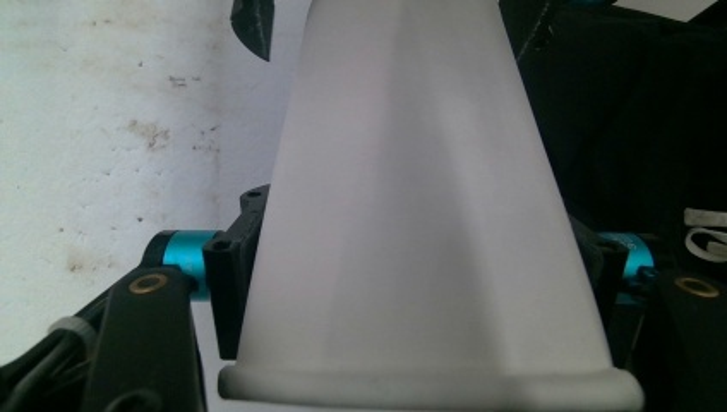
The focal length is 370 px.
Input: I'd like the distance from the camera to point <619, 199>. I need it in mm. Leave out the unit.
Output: 319
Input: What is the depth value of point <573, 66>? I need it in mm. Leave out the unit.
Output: 330
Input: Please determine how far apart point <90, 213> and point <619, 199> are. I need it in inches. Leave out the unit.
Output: 15
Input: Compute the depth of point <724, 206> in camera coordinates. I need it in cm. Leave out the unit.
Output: 30
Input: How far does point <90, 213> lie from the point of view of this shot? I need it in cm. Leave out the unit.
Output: 19
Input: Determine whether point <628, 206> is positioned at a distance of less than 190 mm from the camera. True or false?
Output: false
